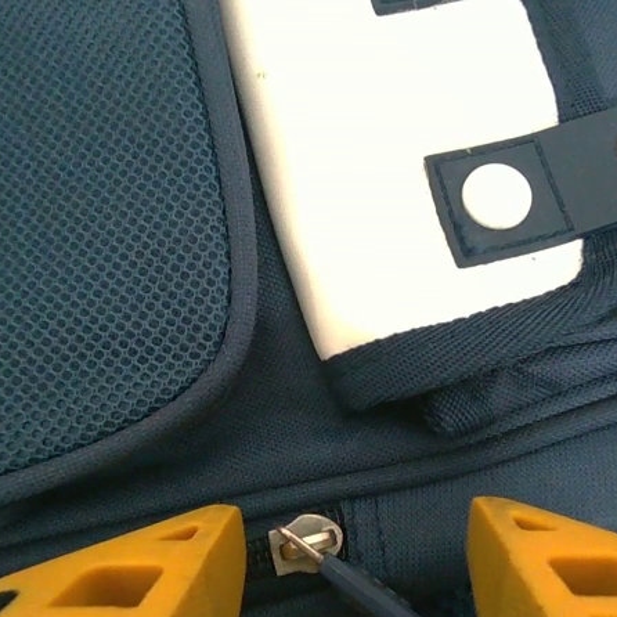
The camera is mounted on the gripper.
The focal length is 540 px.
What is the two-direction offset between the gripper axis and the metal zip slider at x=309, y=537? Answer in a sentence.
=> The end effector points straight at the metal zip slider at x=309, y=537 after shifting 0.3 inches to the left and 0.3 inches down.
